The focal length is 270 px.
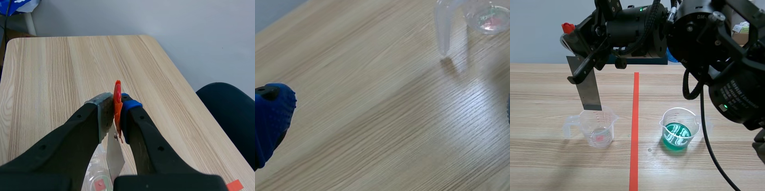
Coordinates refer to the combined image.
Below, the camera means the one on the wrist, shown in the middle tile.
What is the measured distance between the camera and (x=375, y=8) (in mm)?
515

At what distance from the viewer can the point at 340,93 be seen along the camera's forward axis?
1.364 feet

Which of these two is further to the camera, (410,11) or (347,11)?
(347,11)

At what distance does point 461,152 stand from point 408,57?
172mm

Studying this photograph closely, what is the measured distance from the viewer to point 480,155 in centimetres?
28.9

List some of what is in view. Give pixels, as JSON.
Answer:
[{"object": "clear cup", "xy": [491, 1]}]

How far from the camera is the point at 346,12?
0.543 meters

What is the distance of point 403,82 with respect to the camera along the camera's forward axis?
0.384 meters

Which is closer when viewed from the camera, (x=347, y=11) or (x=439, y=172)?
(x=439, y=172)

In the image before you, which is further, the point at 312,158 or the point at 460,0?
the point at 312,158

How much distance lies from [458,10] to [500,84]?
160 mm

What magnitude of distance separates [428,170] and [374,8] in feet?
1.114

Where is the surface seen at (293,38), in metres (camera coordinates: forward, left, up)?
(0.555, 0.185, 0.119)

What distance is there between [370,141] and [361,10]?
29.2 cm

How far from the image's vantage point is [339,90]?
1.379 feet

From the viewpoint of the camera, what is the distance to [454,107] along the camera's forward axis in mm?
332

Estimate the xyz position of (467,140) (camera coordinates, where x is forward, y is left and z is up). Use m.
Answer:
(0.303, -0.095, -0.050)

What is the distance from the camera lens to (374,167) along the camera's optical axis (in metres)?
0.325
